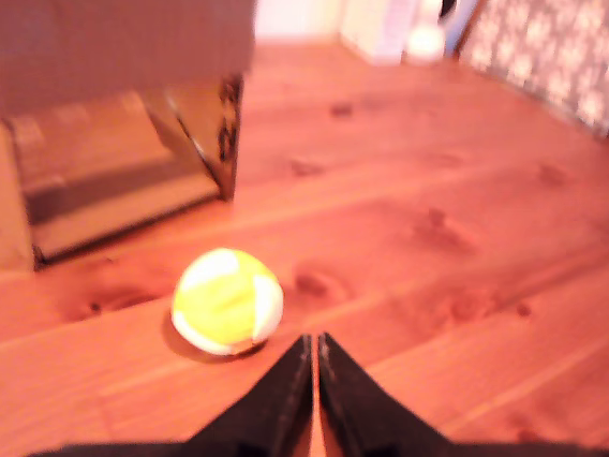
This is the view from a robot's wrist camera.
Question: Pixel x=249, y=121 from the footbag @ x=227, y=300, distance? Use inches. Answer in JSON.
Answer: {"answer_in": 11.2}

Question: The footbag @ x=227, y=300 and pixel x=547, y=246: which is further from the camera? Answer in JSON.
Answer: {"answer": "pixel x=547, y=246"}

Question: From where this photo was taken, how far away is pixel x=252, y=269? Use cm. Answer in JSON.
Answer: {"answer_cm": 26.6}

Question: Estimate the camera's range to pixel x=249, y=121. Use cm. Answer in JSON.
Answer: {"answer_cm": 49.6}

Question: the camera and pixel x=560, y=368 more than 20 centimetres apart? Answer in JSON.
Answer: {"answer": true}

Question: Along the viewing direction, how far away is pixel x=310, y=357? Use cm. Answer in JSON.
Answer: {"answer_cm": 11.3}

